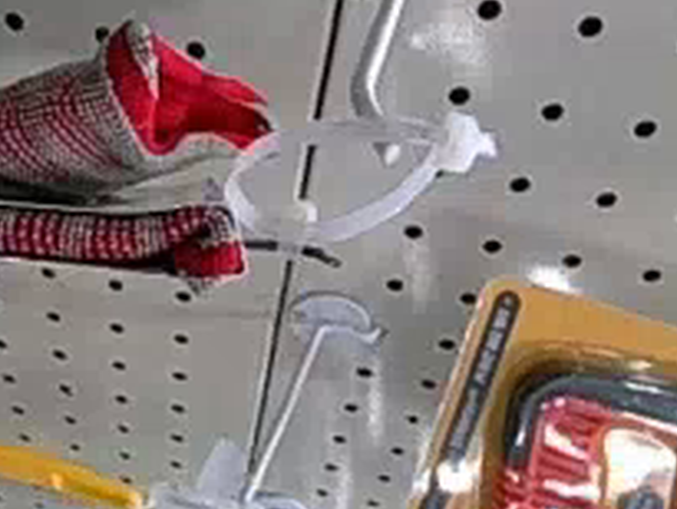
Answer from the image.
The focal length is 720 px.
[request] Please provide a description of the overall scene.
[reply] A light grey pegboard with rows of dark holes fills the background, with metal hooks projecting from it. Red and grey knitted items are at the upper left beside a translucent white plastic loop, and a packaged product with an orange-brown backing and red and black contents is at the lower right. Part of a yellow object is also visible at the lower left.
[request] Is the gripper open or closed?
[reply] This cannot be determined, as no gripper is clearly visible in the photo.
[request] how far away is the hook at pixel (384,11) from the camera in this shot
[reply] It's about 13.5 cm away.
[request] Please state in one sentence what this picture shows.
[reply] The picture shows a pegboard display with metal hooks, red and grey knitted fabric items, a translucent white plastic loop, and part of a packaged product.
